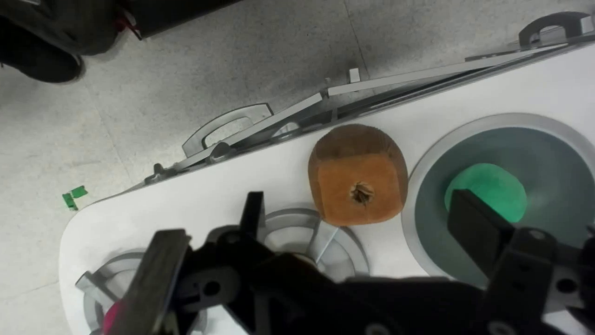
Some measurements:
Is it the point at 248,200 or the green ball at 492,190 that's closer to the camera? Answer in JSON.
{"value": "point at 248,200"}
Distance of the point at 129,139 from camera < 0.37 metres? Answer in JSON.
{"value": false}
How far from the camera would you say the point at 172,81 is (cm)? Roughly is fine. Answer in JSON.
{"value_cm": 76}
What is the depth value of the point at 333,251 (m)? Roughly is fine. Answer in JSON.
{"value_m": 0.30}
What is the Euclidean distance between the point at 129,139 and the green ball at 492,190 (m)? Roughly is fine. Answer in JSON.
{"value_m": 0.78}
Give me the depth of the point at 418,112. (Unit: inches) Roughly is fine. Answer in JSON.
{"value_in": 11}
